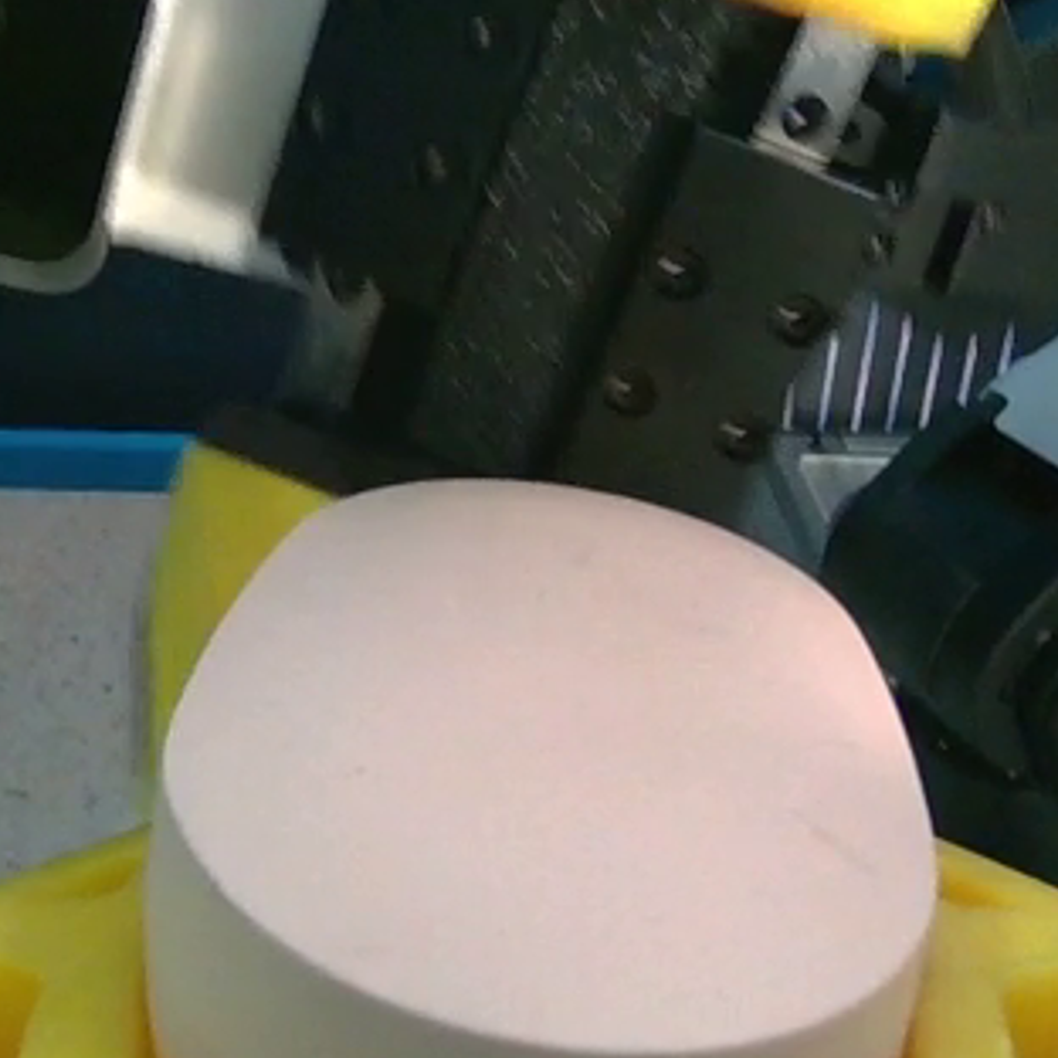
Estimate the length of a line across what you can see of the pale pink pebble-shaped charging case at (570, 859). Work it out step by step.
True span ~ 3.6 cm
Edges: (150, 859), (934, 859)
Span in pixels = 934 - 150 = 784 px
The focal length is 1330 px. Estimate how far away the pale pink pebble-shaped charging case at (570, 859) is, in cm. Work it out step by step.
Depth = focal length * true span / span in pixels = 1330 * 3.6 / 784 = 6.1 cm
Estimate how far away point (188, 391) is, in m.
0.674
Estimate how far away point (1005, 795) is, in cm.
35.7
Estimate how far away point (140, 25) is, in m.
0.151
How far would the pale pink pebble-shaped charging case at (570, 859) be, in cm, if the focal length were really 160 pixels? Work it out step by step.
Depth = focal length * true span / span in pixels = 160 * 3.6 / 784 = 0.7 cm
